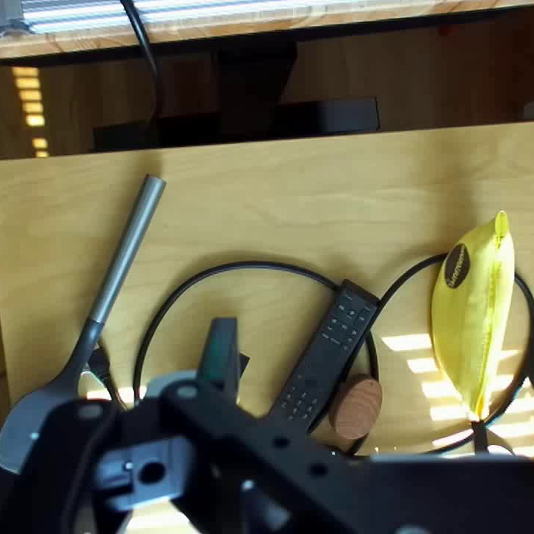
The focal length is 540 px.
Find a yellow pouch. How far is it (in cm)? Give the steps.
Pixel: (470, 312)
Endpoints: (430, 304), (507, 320)
Apparent span = √((507 − 430)² + (320 − 304)²) = 79 px
Real span ≈ 8.1 cm
Depth = focal length × real span / apparent span = 540 × 8.1 / 79 = 55.4 cm
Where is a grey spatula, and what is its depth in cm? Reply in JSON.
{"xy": [113, 282], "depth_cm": 54.9}
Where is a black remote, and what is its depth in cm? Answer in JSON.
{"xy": [326, 355], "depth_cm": 57.5}
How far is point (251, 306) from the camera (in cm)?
58.5
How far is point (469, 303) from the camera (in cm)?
57.1
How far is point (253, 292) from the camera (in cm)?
58.4
